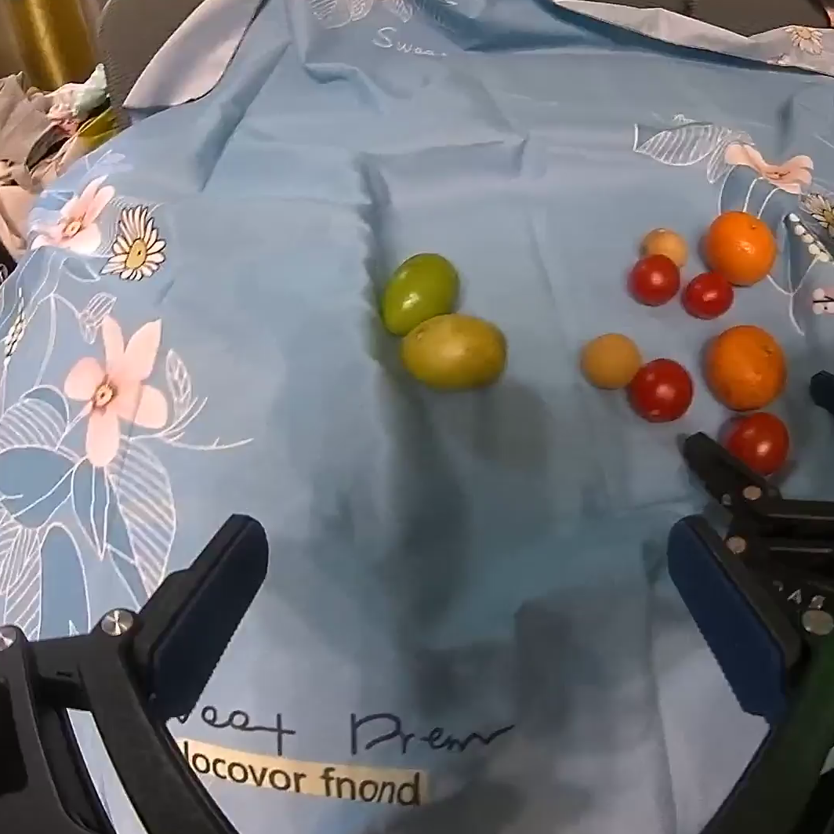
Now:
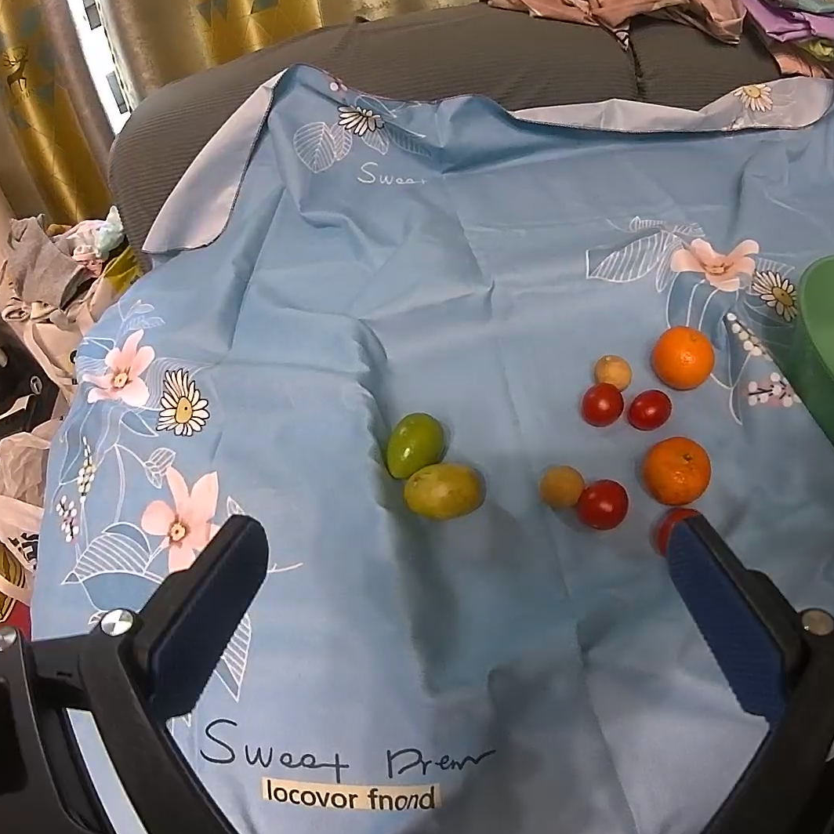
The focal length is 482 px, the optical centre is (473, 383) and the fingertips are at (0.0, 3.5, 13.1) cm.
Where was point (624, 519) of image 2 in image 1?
[688, 411]
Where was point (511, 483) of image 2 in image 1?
[542, 354]
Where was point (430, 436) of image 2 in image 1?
[442, 281]
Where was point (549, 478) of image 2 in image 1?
[595, 349]
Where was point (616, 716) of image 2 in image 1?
[677, 675]
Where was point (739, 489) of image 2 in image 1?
[808, 404]
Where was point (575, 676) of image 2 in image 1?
[635, 616]
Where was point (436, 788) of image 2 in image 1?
[425, 773]
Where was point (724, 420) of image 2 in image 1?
[785, 327]
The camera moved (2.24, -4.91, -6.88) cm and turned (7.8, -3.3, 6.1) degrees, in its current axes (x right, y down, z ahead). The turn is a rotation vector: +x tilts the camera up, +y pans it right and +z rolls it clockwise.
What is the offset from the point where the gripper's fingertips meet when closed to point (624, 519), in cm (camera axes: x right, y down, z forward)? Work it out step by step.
Same point in image 1: (688, 411)
Lens distortion: small
Without the rotation = (688, 411) rotated by (-7.8, 3.3, -6.1) degrees = (731, 454)
Disparity in x = 731 - 624 = 107 px
Pixels from centre = 731 - 473 = 258 px
Depth = (focal length × move right - pixels from centre × move ahead) / disparity = (482 × 2.24 - 258 × (-6.88)) / 107 = (1079.68 - (-1775.04)) / 107 = 2854.72 / 107 = 26.7 cm
Right of the camera ≈ 8.9 cm
Down from the camera ≈ 8.0 cm
From the fingertips = (right, down, depth) - fingertips = (8.9, 8.0, 26.7) - (0.0, 3.5, 13.1) = (8.9, 4.5, 13.6) cm
Between the fingers? no
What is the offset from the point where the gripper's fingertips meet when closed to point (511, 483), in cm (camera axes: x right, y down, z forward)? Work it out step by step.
Same point in image 1: (542, 354)
Lens distortion: small
Without the rotation = (542, 354) rotated by (-7.8, 3.3, -6.1) degrees = (571, 411)
Disparity in y = 411 - 483 = -72 px
Pixels from centre = 411 - 383 = 28 px
Depth = (focal length × move down - pixels from centre × move ahead) / disparity = (482 × (-4.91) - 28 × (-6.88)) / (-72) = (-2366.62 - (-192.64)) / (-72) = -2173.98 / (-72) = 30.2 cm
Right of the camera = (x - centre x) × depth / focal length = (511 - 473) × 30.2 / 482 = 2.4 cm
Down from the camera = (y - centre y) × depth / focal length = (483 - 383) × 30.2 / 482 = 6.3 cm
From the fingertips = (right, down, depth) - fingertips = (2.4, 6.3, 30.2) - (0.0, 3.5, 13.1) = (2.4, 2.8, 17.1) cm
Between the fingers? no
